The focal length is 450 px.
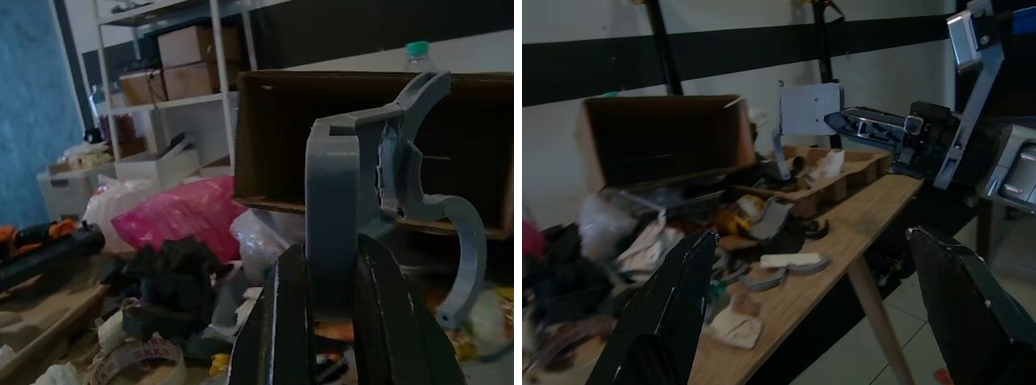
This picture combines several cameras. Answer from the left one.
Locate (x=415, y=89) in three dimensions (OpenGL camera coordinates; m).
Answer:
(0.053, 0.035, -0.147)

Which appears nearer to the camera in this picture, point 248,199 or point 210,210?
point 248,199

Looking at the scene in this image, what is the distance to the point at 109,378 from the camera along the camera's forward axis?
42.2 cm

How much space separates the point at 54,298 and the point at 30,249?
0.084 metres

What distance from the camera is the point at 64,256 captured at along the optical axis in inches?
26.53

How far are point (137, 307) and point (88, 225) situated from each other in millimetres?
336

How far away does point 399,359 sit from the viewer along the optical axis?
2.63 inches

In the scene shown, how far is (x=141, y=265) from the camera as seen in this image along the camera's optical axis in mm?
439

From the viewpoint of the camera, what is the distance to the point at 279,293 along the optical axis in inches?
3.27

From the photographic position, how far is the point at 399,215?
142 mm

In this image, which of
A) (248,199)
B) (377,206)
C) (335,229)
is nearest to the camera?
(335,229)

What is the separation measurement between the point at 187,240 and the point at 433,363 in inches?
16.26

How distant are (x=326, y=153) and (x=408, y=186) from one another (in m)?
0.059

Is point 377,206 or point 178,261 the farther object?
point 178,261

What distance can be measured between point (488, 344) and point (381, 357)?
30.3cm

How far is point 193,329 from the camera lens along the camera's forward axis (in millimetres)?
435

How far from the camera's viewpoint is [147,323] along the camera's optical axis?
408 millimetres

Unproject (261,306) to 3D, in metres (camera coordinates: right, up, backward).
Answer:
(0.001, -0.021, -0.083)

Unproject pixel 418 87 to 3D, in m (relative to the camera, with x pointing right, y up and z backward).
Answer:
(0.054, 0.036, -0.147)

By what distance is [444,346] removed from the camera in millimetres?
71

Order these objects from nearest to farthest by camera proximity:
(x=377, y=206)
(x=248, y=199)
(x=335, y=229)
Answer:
(x=335, y=229)
(x=377, y=206)
(x=248, y=199)

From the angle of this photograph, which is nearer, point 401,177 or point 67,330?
point 401,177

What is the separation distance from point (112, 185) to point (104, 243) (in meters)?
0.136
